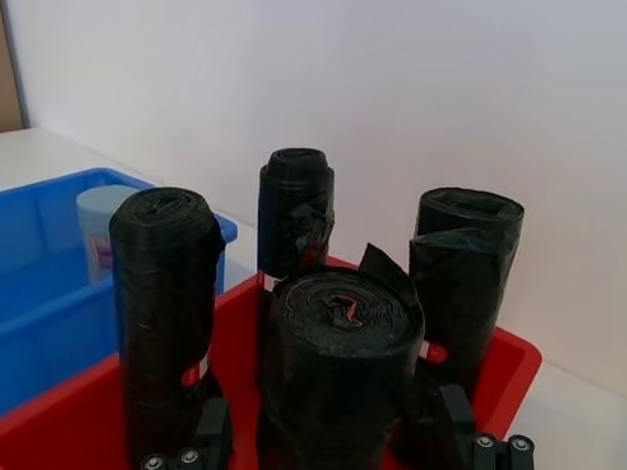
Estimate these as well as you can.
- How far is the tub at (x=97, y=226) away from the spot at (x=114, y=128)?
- 32.0 centimeters
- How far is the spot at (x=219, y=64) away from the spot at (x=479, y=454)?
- 45.3 centimeters
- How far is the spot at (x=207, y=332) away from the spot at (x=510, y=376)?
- 17.9 centimeters
